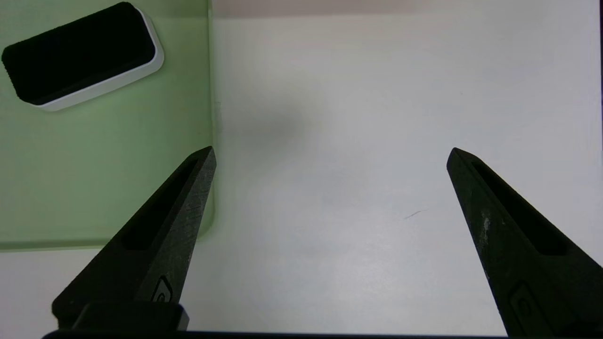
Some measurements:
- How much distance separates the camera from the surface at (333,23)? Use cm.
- 31.3 centimetres
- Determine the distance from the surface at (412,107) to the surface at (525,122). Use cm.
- 12.2 centimetres
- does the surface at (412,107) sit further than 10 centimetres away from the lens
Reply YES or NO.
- YES
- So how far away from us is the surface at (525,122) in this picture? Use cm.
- 31.7 centimetres
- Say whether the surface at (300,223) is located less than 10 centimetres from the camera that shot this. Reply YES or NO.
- NO
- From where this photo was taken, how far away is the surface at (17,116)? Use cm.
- 29.9 centimetres
